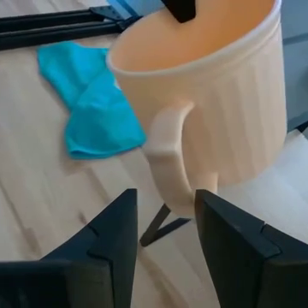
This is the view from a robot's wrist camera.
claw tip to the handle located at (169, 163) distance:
1.5 cm
